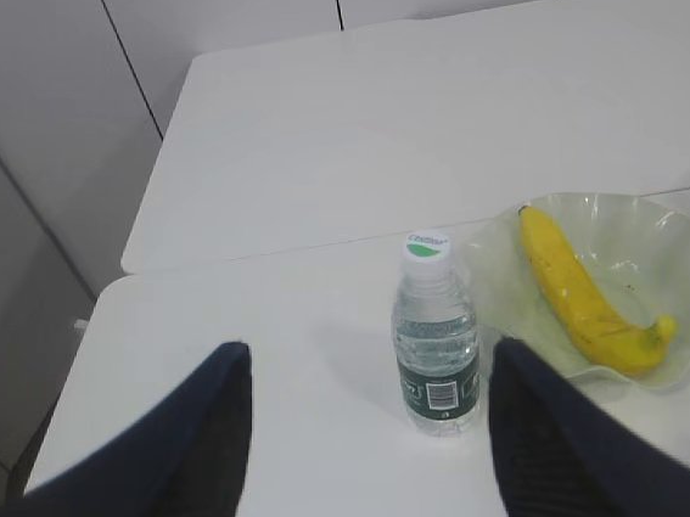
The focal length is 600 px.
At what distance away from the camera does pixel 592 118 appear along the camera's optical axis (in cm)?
71.8

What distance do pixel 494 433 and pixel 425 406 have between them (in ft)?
1.07

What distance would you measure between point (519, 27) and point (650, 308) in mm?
585

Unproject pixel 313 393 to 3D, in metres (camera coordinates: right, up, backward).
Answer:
(-0.026, -0.112, -0.507)

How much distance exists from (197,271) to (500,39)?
0.59 metres

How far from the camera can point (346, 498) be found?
43.9 centimetres

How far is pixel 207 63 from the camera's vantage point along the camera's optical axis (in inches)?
40.25

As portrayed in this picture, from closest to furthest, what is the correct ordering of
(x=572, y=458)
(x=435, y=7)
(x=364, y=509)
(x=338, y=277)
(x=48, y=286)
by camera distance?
(x=572, y=458) → (x=364, y=509) → (x=338, y=277) → (x=435, y=7) → (x=48, y=286)

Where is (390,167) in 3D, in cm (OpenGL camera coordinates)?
(5.5, 11.1, -71.9)

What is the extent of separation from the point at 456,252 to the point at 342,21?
605mm

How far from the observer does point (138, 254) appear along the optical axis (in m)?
0.68

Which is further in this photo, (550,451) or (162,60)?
(162,60)

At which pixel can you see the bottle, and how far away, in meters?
[436, 337], 0.387 meters

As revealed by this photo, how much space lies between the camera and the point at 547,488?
90mm

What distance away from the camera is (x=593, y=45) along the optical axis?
0.84m

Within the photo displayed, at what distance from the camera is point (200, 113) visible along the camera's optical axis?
2.939 feet

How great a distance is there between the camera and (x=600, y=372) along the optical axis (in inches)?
16.77

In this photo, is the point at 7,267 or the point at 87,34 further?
the point at 7,267
